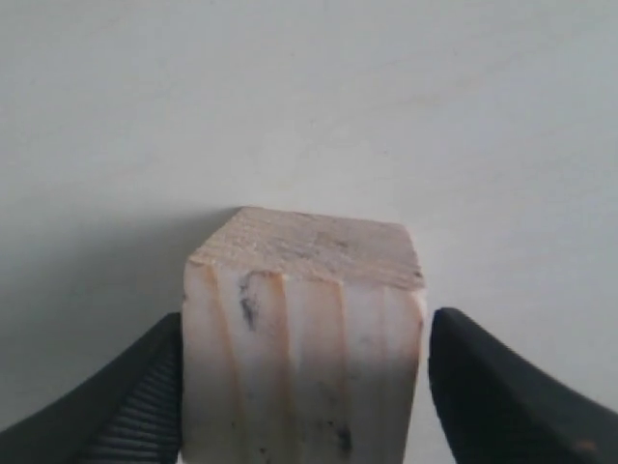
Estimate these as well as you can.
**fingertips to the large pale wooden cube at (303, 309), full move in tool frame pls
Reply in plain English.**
You'd move 0 centimeters left, 2 centimeters up and 2 centimeters back.

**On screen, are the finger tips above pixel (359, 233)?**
No.

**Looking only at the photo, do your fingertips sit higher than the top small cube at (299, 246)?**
No.

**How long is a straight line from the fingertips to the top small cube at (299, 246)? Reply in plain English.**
It's 3 centimeters.

